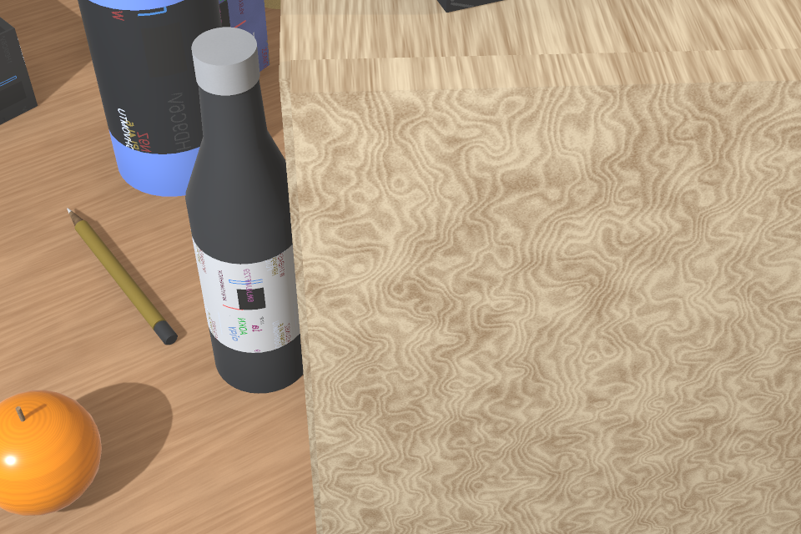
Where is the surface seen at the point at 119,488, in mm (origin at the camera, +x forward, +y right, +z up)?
(591, -157, -124)

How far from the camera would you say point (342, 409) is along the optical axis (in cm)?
43.2

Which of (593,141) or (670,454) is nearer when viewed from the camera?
(593,141)

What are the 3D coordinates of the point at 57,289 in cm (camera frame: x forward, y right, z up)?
(69.0, -22.4, -1.4)

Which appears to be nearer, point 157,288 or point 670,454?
point 670,454

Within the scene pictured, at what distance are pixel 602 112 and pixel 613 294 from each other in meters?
0.088

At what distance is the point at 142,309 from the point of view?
0.669 metres

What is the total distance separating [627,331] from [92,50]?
0.431 metres

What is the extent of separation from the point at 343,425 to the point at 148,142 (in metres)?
0.345

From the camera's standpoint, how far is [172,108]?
2.281ft

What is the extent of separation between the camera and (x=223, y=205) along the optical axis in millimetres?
529

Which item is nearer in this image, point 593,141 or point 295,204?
point 593,141

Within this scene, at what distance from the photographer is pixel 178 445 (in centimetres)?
61.0

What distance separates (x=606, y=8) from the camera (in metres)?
0.346

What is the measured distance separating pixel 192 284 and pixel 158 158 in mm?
96

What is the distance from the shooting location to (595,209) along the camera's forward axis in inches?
14.02

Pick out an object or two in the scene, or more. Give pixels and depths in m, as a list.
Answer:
- pen (124,280): 0.683 m

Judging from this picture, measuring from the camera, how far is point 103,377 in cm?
64.2
